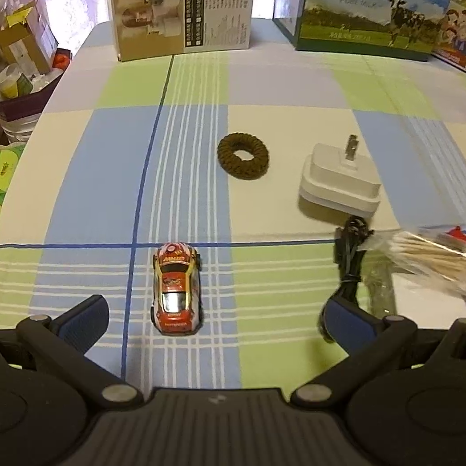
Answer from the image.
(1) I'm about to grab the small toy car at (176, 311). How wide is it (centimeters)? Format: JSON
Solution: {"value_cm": 2.9}
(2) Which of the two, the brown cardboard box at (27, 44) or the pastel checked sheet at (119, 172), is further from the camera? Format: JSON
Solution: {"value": "brown cardboard box"}
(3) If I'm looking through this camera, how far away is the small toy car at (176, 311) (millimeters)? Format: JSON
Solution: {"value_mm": 195}
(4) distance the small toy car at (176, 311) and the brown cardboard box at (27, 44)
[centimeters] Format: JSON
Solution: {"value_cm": 87.0}
